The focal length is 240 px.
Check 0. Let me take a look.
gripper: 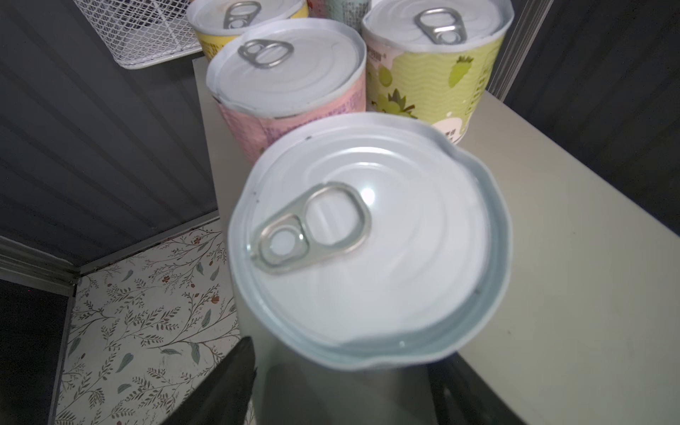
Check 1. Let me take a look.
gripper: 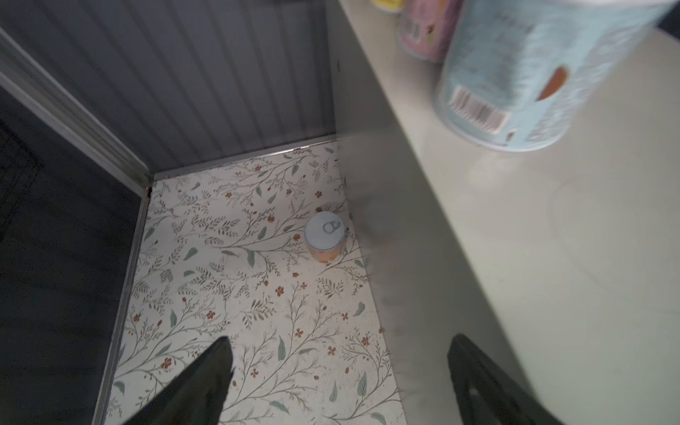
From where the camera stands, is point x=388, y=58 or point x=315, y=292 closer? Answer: point x=388, y=58
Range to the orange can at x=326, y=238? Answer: 430 mm
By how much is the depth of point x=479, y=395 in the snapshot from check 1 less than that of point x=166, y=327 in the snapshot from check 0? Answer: 383 mm
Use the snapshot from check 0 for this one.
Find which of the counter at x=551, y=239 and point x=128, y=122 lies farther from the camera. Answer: point x=128, y=122
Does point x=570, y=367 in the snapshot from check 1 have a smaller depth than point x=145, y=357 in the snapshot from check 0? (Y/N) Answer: Y
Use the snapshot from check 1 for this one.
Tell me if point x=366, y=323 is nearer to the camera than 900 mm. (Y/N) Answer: Y
